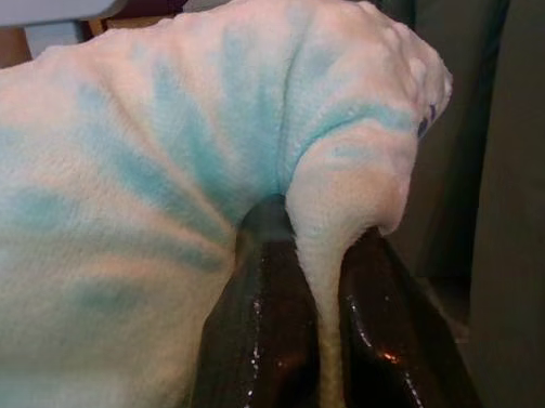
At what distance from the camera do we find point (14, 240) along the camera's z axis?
75 mm

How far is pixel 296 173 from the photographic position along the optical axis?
90 mm

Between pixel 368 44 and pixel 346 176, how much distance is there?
42mm

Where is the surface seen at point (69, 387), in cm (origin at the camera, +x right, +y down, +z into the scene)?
(-3.3, 3.0, 7.3)

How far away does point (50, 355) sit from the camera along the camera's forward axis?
0.073 metres

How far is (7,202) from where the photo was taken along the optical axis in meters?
0.076

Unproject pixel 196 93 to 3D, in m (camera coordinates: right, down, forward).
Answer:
(-0.018, -0.026, 0.101)

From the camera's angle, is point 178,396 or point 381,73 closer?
point 178,396

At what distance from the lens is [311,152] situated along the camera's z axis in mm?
90

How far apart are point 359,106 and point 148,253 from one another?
51 millimetres

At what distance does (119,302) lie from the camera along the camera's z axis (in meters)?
0.078

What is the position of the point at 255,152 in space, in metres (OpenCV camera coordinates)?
(-0.004, -0.012, 0.099)

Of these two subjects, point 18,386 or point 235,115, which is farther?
point 235,115

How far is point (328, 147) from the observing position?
8.7 cm

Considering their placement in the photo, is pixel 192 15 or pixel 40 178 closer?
pixel 40 178

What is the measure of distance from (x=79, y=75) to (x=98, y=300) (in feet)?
0.169

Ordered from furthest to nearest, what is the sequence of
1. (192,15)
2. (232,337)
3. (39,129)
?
(192,15)
(39,129)
(232,337)

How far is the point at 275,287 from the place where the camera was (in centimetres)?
6.6

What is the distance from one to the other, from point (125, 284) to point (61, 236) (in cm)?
1.4

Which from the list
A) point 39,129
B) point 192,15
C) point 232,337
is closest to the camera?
point 232,337

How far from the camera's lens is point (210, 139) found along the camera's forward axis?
9.9 centimetres

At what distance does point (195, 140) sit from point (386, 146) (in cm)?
4.2

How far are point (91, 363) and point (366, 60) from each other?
0.082 m
